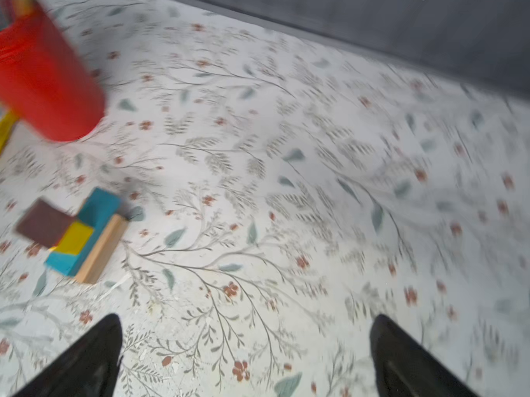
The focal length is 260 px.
Measured at the fingertips, my distance to the tower at pixel column 77, row 234 is 24 cm.
